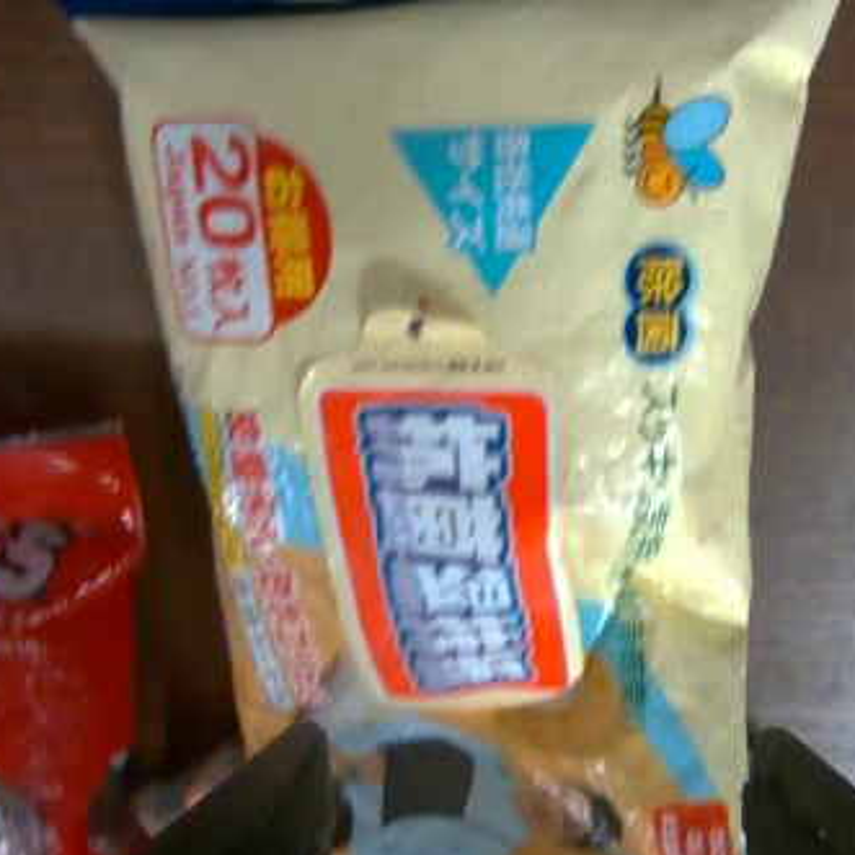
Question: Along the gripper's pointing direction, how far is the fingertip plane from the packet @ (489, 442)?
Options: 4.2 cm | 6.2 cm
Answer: 6.2 cm

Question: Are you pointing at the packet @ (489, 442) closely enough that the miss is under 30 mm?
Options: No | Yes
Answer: Yes

